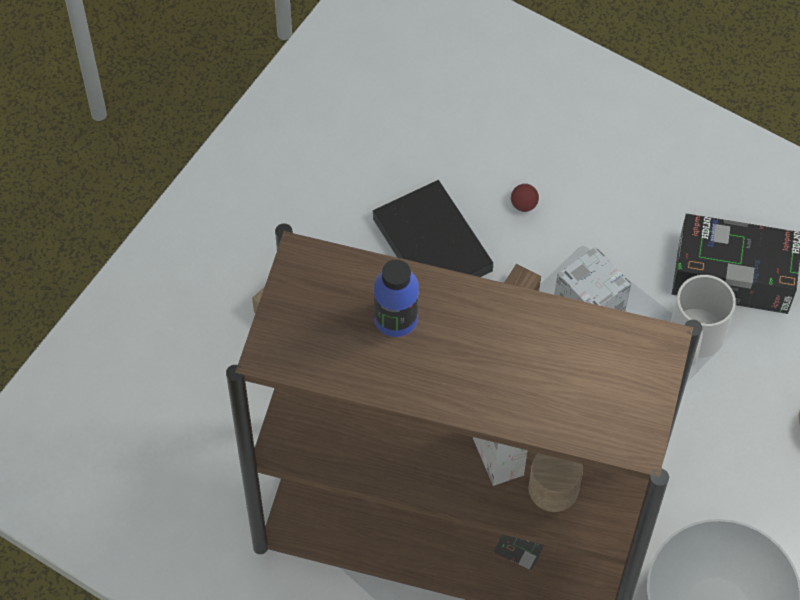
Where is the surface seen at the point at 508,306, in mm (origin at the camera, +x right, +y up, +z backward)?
(118, -7, -2188)

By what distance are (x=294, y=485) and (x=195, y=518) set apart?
5.30 inches

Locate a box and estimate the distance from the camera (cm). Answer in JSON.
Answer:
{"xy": [741, 260], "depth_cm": 271.7}

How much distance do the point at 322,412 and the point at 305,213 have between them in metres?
0.505

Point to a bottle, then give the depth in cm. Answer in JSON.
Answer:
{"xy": [396, 299], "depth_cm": 210.4}

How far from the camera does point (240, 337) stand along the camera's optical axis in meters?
2.733

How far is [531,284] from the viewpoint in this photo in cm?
273.0

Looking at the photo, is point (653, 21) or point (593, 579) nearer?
point (593, 579)

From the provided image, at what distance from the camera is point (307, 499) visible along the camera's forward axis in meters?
2.603

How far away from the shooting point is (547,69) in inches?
116.08

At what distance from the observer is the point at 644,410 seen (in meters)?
2.129

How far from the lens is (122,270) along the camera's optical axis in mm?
2782

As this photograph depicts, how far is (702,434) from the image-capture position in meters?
2.667

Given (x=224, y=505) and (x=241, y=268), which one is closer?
(x=224, y=505)

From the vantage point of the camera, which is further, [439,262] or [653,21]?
[653,21]

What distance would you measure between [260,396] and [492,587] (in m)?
0.409

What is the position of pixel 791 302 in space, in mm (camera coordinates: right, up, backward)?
(530, -3, -2726)

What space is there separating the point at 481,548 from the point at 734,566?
1.060ft

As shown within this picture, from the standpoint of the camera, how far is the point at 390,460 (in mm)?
2365
